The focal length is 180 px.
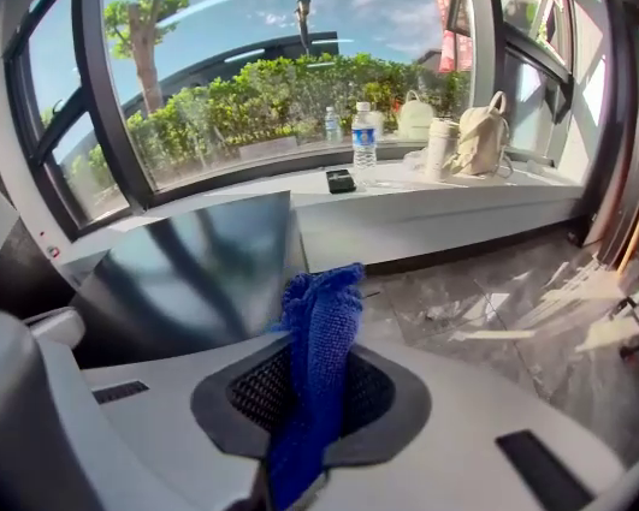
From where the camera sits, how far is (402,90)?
1.833 ft

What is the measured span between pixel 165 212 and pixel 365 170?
780 millimetres

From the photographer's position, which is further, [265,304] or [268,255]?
[268,255]

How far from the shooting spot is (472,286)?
634 mm

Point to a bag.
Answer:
(477, 135)

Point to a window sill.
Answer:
(431, 191)

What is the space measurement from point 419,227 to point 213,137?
2.911 ft

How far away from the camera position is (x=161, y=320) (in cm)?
14.2

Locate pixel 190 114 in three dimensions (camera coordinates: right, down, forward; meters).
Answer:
(-0.533, -0.574, 0.527)

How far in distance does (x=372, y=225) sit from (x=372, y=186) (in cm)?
11.5

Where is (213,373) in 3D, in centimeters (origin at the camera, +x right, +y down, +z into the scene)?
(-4.0, 4.6, 5.8)

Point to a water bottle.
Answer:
[364,135]

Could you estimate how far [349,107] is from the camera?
604 mm

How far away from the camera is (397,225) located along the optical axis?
546 mm

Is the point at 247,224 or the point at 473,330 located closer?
the point at 247,224

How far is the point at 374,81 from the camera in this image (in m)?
0.53

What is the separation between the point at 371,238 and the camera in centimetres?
57.6

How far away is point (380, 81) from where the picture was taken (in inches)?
20.95

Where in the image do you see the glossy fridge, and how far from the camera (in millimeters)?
(202, 268), 190 millimeters

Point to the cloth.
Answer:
[315, 340]

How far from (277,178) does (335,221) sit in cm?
32.1

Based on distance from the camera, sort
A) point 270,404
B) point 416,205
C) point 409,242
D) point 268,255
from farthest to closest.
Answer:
point 409,242, point 416,205, point 268,255, point 270,404
